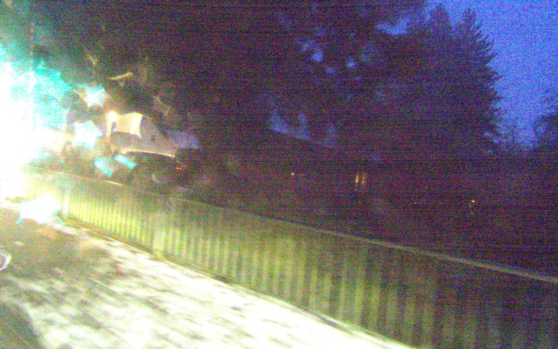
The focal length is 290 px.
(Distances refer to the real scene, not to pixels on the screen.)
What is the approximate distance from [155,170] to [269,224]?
4563 millimetres

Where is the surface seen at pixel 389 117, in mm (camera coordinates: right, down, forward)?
(1803, -1026, 4757)

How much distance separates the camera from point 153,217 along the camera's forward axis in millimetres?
8194

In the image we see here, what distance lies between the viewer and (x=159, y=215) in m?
8.31

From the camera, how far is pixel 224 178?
9.28m

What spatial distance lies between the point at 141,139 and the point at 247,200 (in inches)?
1698

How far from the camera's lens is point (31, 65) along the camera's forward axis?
15.8 metres

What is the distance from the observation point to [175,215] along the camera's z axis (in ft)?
28.5

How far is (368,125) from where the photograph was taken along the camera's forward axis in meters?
5.66

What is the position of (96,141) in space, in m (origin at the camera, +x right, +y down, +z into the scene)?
(-4.03, -0.86, 6.30)

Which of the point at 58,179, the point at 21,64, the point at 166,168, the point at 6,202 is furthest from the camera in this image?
the point at 21,64

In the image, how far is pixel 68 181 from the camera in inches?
233

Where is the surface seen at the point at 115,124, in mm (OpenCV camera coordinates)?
(-3433, -1164, 5972)

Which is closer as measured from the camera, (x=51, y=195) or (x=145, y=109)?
(x=51, y=195)

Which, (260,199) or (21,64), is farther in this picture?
(21,64)

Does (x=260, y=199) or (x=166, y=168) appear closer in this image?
(x=260, y=199)

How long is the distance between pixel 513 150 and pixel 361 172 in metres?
11.5

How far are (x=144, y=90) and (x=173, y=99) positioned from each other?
19.2ft

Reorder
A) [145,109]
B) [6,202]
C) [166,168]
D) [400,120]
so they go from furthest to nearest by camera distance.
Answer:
[145,109], [166,168], [6,202], [400,120]

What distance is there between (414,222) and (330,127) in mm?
4554

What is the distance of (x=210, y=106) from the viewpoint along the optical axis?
8.88 metres

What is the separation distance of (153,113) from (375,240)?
994 centimetres

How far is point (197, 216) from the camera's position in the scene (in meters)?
9.23
